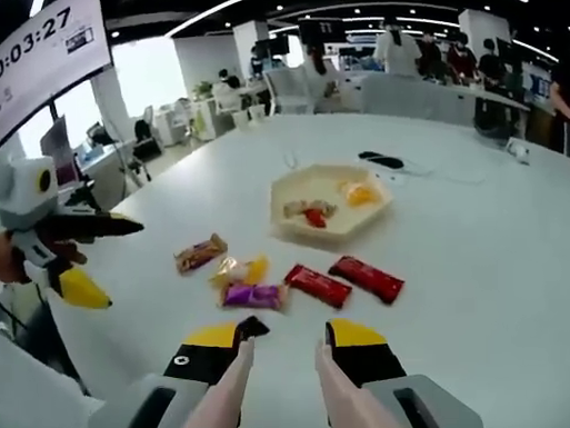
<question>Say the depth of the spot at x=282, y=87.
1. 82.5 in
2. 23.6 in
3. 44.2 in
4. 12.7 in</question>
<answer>1. 82.5 in</answer>
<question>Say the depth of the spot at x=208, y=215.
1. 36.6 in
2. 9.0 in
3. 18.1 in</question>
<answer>3. 18.1 in</answer>
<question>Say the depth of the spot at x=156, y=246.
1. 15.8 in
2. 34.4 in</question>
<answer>1. 15.8 in</answer>
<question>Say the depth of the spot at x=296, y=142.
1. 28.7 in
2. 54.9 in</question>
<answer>1. 28.7 in</answer>
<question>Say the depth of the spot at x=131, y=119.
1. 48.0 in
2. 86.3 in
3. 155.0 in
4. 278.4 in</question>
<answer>3. 155.0 in</answer>
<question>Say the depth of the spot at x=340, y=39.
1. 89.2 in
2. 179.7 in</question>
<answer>1. 89.2 in</answer>
